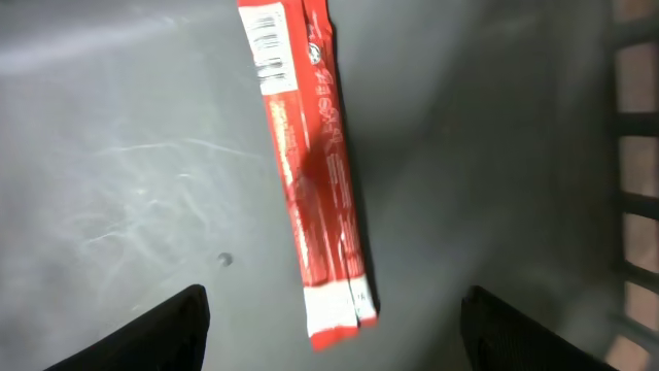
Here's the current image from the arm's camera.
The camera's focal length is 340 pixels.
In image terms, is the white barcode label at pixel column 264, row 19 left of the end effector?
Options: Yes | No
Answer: Yes
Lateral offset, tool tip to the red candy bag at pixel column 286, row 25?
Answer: left 1.7 centimetres
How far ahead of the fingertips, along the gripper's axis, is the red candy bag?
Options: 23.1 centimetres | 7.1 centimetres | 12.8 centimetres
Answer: 7.1 centimetres
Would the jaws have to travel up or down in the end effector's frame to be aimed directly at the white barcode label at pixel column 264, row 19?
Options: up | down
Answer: up
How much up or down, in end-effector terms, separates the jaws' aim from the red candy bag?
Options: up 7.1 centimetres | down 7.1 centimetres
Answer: up 7.1 centimetres
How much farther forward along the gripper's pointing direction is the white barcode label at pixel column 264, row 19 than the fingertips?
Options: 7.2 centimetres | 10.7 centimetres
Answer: 7.2 centimetres
